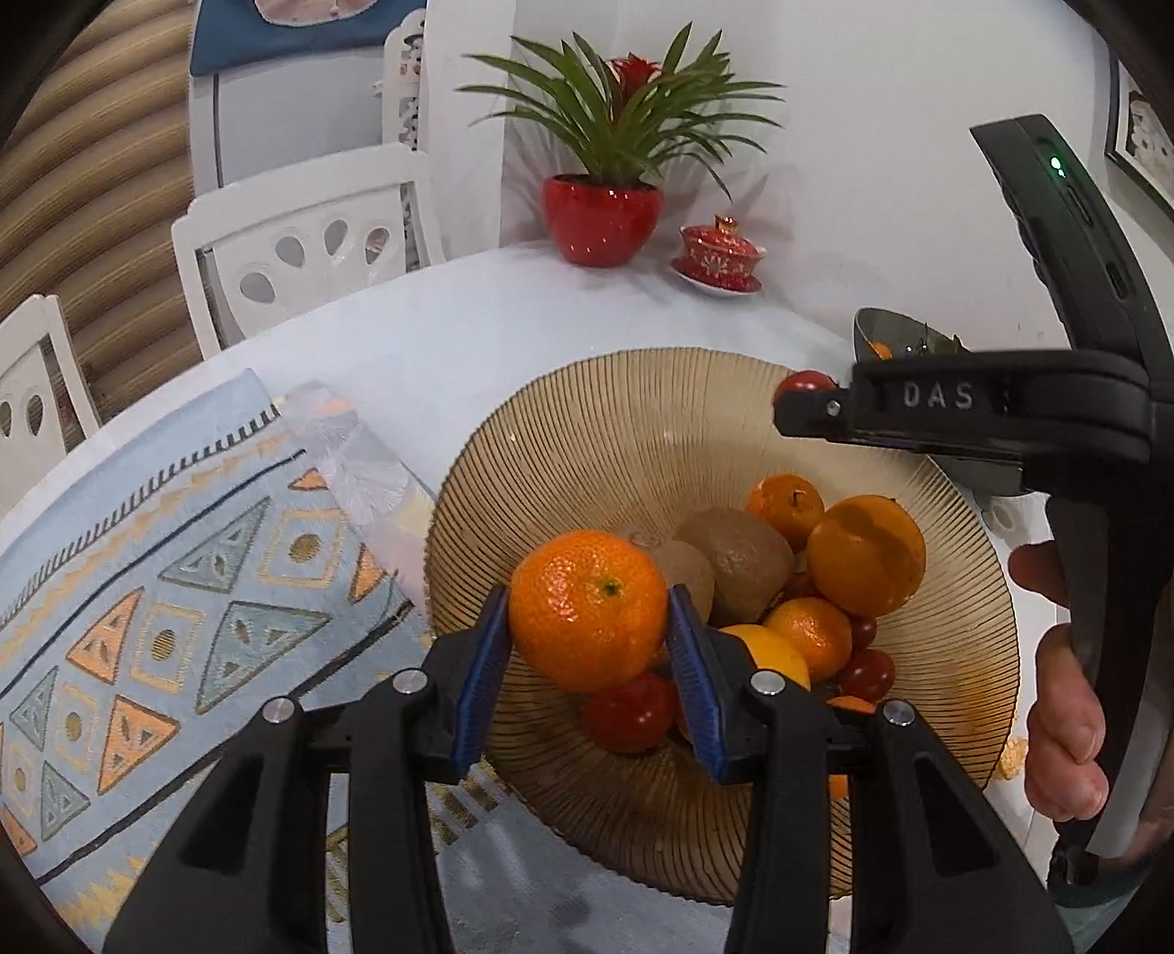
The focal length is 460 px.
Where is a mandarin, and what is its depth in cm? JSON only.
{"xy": [789, 501], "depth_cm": 22.3}
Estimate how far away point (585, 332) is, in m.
0.41
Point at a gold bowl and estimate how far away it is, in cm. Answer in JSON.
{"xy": [629, 439], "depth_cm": 24.8}
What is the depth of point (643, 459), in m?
0.25
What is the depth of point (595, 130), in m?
0.40
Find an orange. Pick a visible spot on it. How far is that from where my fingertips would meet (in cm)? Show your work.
Where the fingertips would meet: at (587, 604), depth ≈ 13.1 cm
Orange: at (588, 597), depth ≈ 10.3 cm
Ahead = object depth - fingertip depth = 10.3 - 13.1 = -2.8 cm
Right of the fingertips ≈ 0.0 cm
Down from the fingertips ≈ -0.9 cm
Distance = √(ahead² + right² + down²) = √((-2.8)² + 0.0² + (-0.9)²) = 2.9 cm
